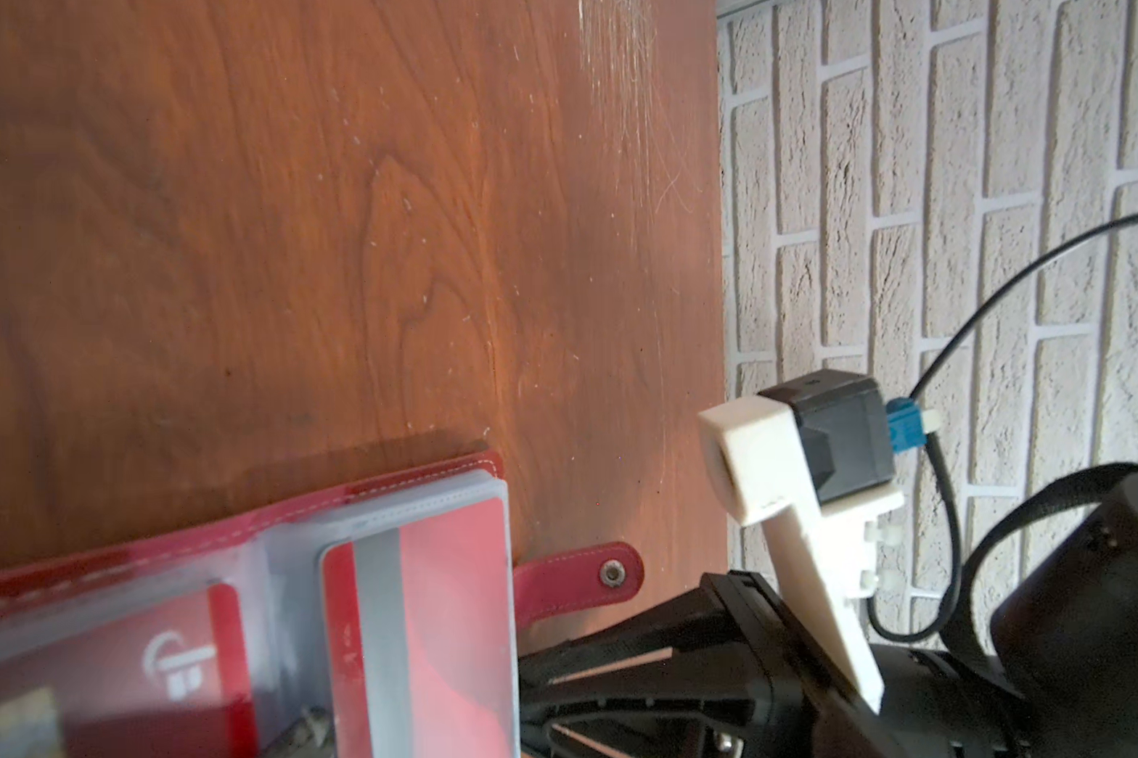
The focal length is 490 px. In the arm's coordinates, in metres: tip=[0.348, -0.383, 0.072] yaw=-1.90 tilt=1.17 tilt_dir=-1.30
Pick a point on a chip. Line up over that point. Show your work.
Chip: at (9, 749)
Spot straight below the gripper: (417, 692)
Error right in the image: about -0.063 m
Error up in the image: about 0.013 m (measured parallel to the ground, though from here the point appears below the landing spot)
Image right, in the arm's axes = (cos(yaw), sin(yaw)) = (cos(-1.90), sin(-1.90)) = (-0.323, -0.946)
Image up, in the arm's axes = (-sin(yaw), cos(yaw)) = (0.946, -0.323)
Move = error right * image right + error up * image up = -0.063 * (-0.323, -0.946) + 0.013 * (0.946, -0.323) = (0.033, 0.055) m
New position = tip + move = (0.348, -0.383) + (0.033, 0.055) = (0.381, -0.328) m
Distance to move = sqrt(0.033^2 + 0.055^2) = 0.064 m
Lined up before the move (within 0.02 m)? 0.064 >= 0.02, so no
